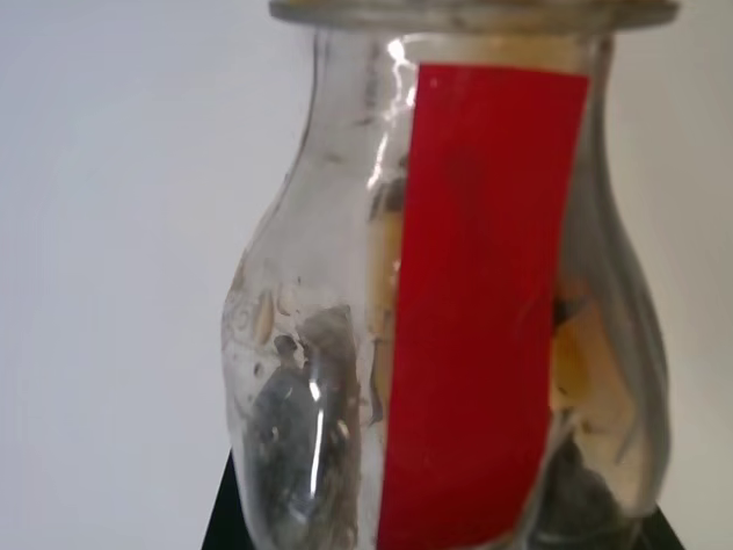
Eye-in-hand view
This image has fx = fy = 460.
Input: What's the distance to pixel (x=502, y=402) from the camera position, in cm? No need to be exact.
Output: 12 cm
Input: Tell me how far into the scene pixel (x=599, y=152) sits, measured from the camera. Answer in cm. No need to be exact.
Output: 19 cm
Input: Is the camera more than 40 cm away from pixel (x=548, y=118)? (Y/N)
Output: N
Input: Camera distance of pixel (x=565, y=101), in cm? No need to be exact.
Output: 16 cm
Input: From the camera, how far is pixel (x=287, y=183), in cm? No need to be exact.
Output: 17 cm
